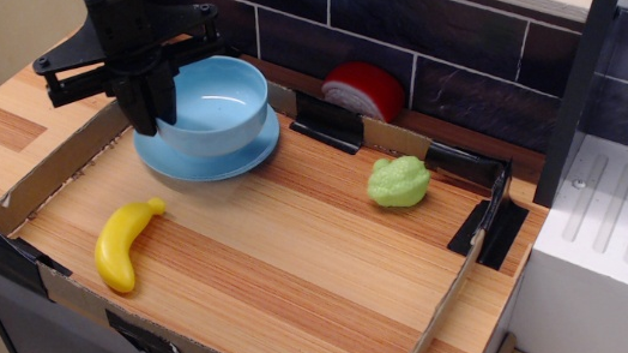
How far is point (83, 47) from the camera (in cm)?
39.9
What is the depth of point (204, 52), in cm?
42.7
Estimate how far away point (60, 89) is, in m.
0.407
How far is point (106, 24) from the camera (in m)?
0.379
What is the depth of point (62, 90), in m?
0.406
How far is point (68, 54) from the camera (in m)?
0.397
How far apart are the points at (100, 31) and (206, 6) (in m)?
0.065
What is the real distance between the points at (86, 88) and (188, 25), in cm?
6.8
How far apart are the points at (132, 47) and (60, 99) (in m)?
0.052
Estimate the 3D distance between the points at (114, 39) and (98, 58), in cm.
1.5
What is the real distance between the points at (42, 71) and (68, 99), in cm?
2.5
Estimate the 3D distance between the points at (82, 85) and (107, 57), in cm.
2.7
